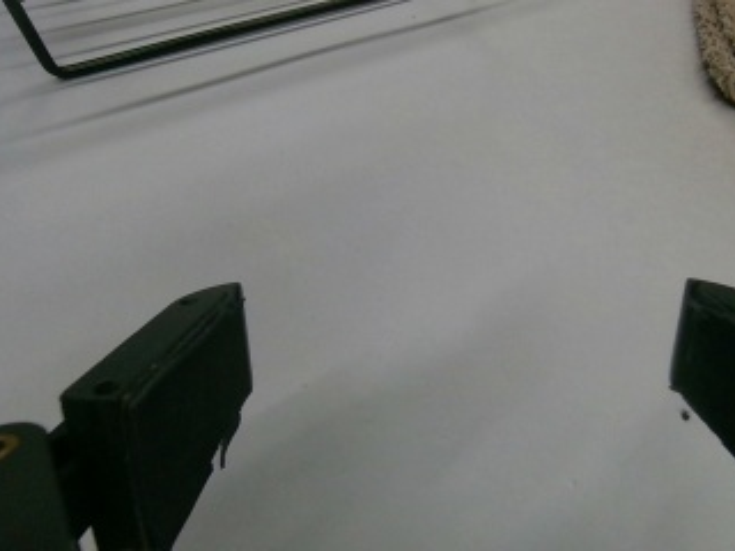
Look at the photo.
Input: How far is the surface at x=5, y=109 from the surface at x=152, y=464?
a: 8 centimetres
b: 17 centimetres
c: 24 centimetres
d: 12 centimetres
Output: b
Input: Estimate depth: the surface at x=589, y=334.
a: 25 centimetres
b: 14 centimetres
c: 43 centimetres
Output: b
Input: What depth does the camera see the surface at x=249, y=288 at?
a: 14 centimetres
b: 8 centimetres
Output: a
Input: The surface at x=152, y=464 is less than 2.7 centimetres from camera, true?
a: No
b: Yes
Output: a
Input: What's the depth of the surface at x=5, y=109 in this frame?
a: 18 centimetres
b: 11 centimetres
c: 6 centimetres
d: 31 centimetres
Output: a
